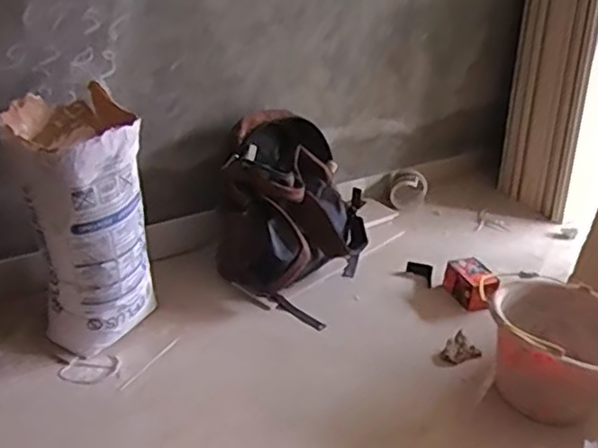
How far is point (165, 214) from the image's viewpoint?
1.824 metres

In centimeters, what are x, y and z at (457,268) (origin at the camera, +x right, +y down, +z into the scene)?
(43.0, 12.2, 179.4)

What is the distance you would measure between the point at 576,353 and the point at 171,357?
2.815ft

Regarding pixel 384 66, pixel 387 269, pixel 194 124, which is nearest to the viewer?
pixel 194 124

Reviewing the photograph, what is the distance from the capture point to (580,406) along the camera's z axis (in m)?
1.338

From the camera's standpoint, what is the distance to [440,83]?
228.6 centimetres

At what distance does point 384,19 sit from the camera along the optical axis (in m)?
1.995

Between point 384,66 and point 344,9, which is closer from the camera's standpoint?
point 344,9

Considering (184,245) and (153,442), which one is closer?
(153,442)

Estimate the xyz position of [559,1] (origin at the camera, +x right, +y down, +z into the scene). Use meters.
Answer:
(0.866, -0.742, 2.206)

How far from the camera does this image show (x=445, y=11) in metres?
2.156

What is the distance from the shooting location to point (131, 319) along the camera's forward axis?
1454 mm

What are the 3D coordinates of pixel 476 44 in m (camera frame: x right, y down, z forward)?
(0.623, -0.631, 2.310)

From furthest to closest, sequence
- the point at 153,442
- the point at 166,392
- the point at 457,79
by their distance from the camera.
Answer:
the point at 457,79 → the point at 166,392 → the point at 153,442

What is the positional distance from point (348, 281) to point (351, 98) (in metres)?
0.586

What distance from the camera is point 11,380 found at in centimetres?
131.9

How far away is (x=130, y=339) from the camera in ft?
4.779

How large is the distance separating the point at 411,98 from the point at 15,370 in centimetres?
150.5

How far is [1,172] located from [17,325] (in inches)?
15.87

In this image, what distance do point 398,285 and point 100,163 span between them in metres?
0.943

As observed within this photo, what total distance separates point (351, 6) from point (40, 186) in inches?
42.77

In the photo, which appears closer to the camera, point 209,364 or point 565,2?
point 209,364

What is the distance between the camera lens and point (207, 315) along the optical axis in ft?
5.229
